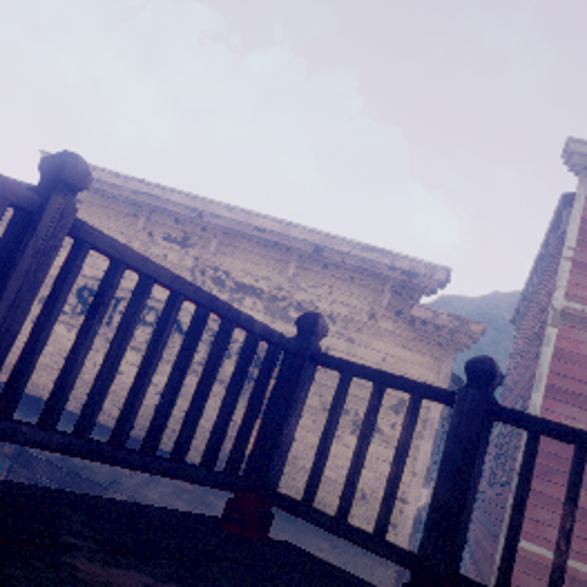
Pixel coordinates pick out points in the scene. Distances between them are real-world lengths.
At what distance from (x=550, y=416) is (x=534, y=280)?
6684 millimetres

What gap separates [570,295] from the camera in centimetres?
1326

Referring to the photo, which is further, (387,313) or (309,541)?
(387,313)

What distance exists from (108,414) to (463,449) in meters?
11.7

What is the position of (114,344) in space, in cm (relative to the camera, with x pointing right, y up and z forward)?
(-71, -18, 294)

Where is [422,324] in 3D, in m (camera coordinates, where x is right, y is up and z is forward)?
(2.34, -0.45, 13.31)

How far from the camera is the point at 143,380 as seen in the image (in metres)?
3.08

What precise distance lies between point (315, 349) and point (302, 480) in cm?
970

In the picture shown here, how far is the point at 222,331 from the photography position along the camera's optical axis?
11.4ft

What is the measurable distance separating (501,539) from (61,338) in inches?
347

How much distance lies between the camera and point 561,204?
14086mm

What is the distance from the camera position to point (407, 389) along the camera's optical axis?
3.65 metres

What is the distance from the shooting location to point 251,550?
337cm

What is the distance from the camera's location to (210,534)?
11.0 ft

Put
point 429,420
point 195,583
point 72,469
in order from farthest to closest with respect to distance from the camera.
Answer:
point 429,420, point 72,469, point 195,583

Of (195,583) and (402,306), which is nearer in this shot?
(195,583)

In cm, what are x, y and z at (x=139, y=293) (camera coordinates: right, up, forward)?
(-63, 2, 297)

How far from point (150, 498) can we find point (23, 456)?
2299 millimetres

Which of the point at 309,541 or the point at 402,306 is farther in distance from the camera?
the point at 402,306

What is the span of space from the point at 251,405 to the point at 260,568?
0.88 meters

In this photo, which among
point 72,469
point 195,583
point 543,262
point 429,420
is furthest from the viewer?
point 543,262

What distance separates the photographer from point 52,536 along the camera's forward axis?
90.8 inches

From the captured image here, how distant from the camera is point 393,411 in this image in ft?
43.6
